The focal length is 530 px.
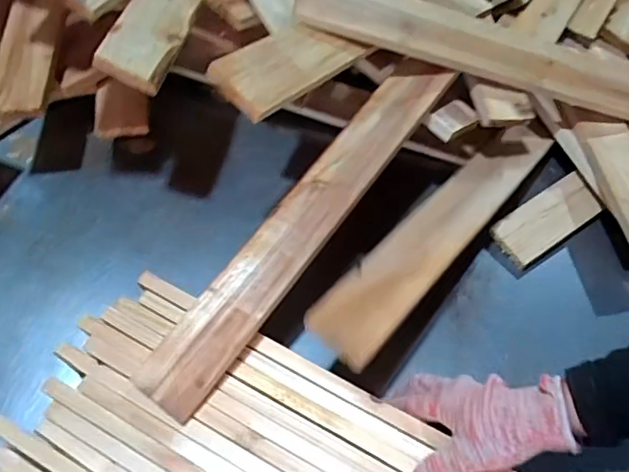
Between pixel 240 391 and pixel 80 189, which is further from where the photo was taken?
pixel 80 189

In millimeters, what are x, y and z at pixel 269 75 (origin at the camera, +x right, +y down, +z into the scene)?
(-38, -140, 467)

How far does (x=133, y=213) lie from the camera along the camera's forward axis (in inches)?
25.78

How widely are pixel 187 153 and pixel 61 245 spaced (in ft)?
0.611

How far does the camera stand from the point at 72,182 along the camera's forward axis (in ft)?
2.193

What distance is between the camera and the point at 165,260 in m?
0.630

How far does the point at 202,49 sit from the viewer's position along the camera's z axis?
0.668m

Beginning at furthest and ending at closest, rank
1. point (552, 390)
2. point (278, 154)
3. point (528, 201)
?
point (278, 154) → point (528, 201) → point (552, 390)

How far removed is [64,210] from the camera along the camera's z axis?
0.653 meters

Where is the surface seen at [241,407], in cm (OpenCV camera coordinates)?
(-6.2, 14.8, 46.4)

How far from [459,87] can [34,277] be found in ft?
1.692

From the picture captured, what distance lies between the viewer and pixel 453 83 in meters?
0.565

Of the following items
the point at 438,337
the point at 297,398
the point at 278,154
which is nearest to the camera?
the point at 297,398

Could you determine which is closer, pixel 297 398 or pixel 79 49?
pixel 297 398

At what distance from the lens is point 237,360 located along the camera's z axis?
0.485 metres

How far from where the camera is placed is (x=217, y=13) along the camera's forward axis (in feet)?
1.938

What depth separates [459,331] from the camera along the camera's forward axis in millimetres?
553

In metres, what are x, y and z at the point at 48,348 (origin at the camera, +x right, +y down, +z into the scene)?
(-0.278, 0.117, 0.576)

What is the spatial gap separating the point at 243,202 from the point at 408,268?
265mm

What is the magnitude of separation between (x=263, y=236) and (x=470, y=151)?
320 millimetres

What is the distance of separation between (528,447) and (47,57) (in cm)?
64.5

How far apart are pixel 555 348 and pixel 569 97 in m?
0.287
